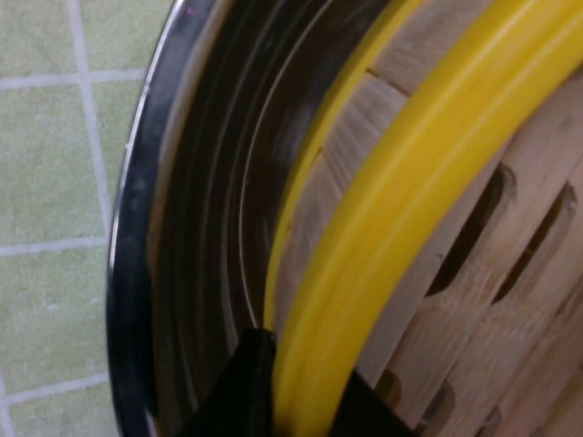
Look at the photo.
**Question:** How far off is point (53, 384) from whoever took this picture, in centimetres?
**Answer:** The z-distance from the camera to point (53, 384) is 16.5 centimetres.

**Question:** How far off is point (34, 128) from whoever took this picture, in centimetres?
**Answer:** The z-distance from the camera to point (34, 128) is 14.4 centimetres.

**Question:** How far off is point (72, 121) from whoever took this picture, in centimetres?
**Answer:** The z-distance from the camera to point (72, 121) is 14.6 centimetres.

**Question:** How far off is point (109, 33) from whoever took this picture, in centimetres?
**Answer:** The z-distance from the camera to point (109, 33) is 14.3 centimetres.

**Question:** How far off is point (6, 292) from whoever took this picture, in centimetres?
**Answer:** The z-distance from the camera to point (6, 292) is 15.4 centimetres.

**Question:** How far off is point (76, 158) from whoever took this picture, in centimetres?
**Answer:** The z-distance from the camera to point (76, 158) is 14.9 centimetres.

